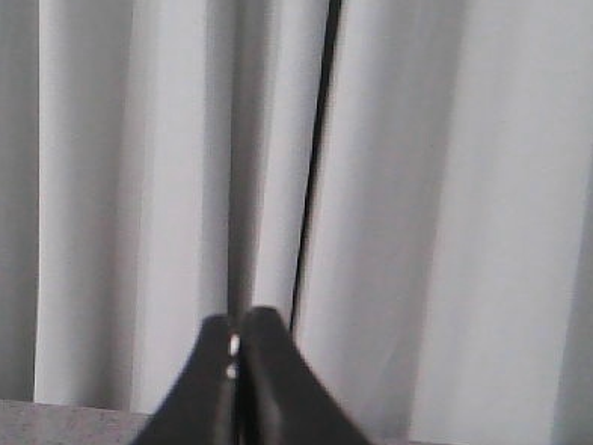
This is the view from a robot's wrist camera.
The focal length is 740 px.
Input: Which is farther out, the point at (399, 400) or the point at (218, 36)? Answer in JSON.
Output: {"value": "point at (399, 400)"}
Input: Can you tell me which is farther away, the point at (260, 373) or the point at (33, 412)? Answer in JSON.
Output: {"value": "point at (33, 412)"}
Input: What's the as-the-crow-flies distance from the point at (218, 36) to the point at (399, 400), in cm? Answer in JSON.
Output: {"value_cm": 38.4}
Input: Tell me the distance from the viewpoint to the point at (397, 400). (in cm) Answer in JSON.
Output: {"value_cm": 73.9}
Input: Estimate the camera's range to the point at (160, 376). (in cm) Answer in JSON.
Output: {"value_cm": 71.7}
